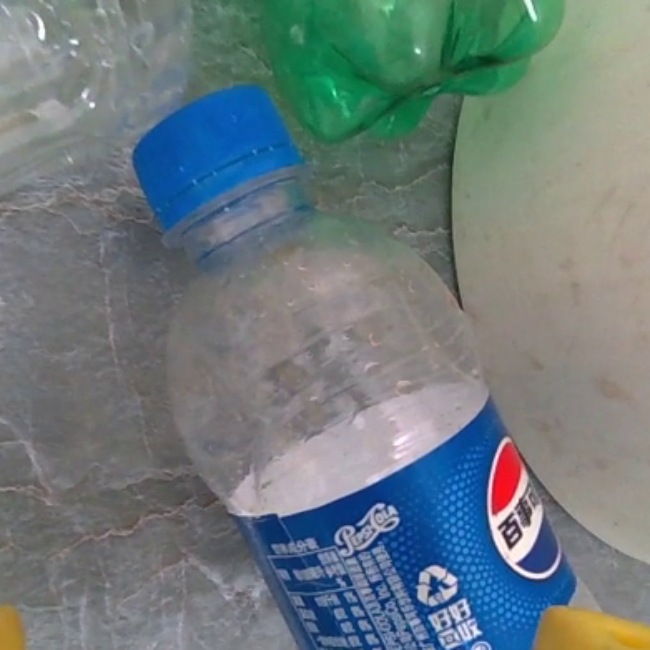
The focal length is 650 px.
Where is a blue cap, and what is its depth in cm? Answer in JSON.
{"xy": [226, 140], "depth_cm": 11.5}
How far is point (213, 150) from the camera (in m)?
0.115
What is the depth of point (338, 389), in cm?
11.1
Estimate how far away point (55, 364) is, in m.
0.139
